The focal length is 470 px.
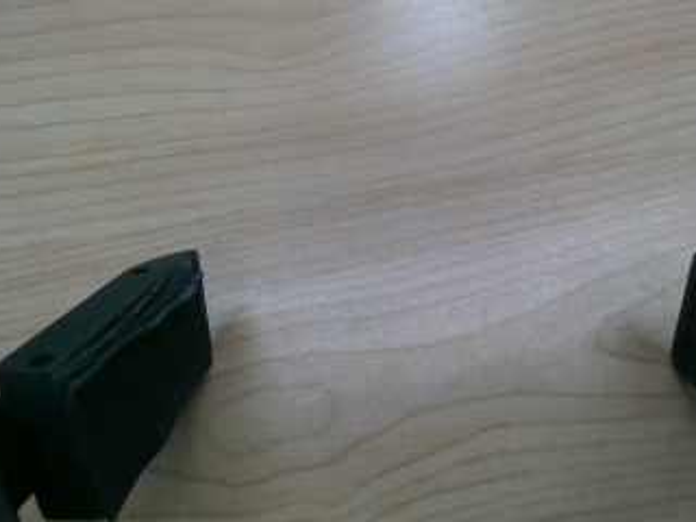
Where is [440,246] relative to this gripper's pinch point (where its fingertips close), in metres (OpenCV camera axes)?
(0.001, -0.005, -0.004)

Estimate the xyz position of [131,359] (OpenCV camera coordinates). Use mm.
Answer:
(-29, 13, 66)

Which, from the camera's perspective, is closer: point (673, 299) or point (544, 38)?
point (673, 299)

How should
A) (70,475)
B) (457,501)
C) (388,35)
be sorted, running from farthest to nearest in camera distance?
(388,35) → (457,501) → (70,475)

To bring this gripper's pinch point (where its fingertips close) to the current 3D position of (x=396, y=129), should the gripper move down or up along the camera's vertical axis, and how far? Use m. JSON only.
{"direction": "up", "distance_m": 0.036}

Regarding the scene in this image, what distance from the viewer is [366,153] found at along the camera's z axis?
118mm

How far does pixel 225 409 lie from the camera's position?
9.6cm

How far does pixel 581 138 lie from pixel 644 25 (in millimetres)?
48

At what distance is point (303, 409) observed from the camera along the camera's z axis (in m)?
0.095

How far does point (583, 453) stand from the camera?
8.6 centimetres

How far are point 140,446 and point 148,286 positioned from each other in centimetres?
2.3

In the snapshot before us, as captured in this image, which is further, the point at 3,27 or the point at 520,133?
the point at 3,27

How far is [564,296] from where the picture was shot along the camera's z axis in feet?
0.323

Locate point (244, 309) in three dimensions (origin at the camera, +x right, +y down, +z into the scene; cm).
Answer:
(-2.2, 1.1, 10.4)

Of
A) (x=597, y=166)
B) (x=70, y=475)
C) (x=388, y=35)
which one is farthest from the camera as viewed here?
(x=388, y=35)

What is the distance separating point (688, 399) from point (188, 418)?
0.099 m

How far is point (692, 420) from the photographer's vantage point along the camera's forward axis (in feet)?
0.281

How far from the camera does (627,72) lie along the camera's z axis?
12.2 centimetres

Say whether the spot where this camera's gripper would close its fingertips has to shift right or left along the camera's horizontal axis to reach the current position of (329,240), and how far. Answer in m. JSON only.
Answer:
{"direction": "left", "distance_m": 0.024}

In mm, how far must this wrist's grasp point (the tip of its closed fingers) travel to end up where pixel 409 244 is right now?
9

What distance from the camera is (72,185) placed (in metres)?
0.121

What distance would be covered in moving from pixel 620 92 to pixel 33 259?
0.495 feet

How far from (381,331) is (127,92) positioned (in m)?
0.095

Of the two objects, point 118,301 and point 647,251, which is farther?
point 647,251

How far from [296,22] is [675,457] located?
0.142 m

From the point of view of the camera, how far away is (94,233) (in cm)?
11.5

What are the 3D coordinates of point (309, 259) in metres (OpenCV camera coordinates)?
(-0.008, 0.000, 0.107)
